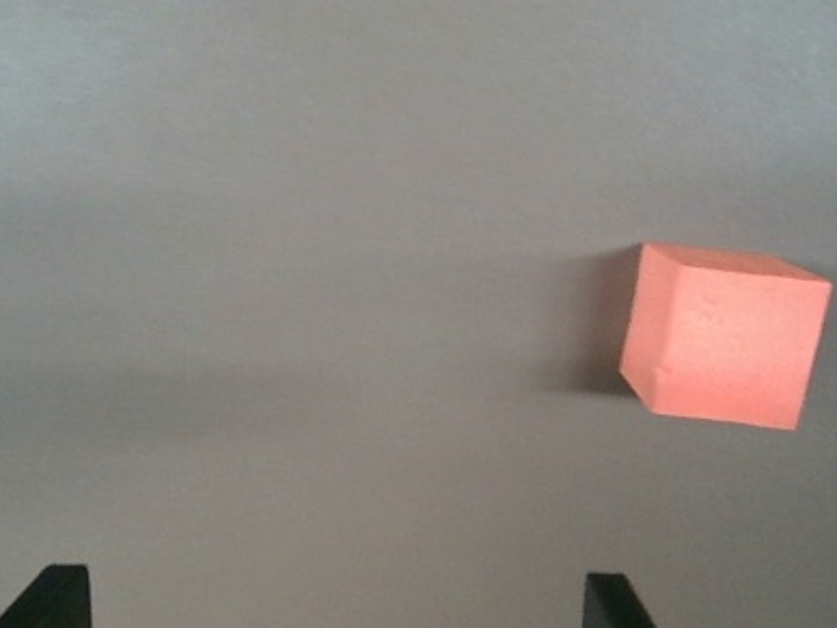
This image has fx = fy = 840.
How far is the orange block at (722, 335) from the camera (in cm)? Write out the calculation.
True size ≈ 7.5 cm
Endpoints: (630, 319), (815, 352)
Apparent size = √((815 - 630)² + (352 - 319)²) = 188 px
Distance = focal length × true size / apparent size = 840 × 7.5 / 188 = 33.5 cm
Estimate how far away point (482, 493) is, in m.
0.409
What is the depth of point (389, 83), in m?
0.370
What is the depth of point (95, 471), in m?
0.418
